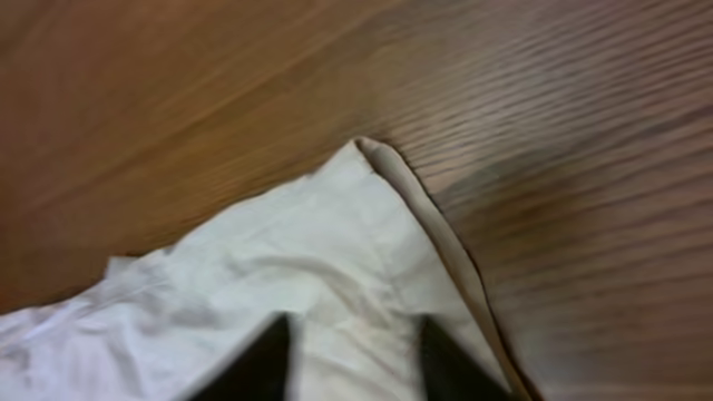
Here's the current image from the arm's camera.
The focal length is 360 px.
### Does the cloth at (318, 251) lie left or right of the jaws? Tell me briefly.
Left, I think.

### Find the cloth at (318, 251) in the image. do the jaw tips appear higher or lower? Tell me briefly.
The jaw tips are lower in the image.

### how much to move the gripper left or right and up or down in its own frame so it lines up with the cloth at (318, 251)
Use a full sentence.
It's 2.2cm to the left and 4.9cm down in the gripper's frame.

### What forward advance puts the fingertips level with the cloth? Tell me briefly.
Close to 11.4cm.

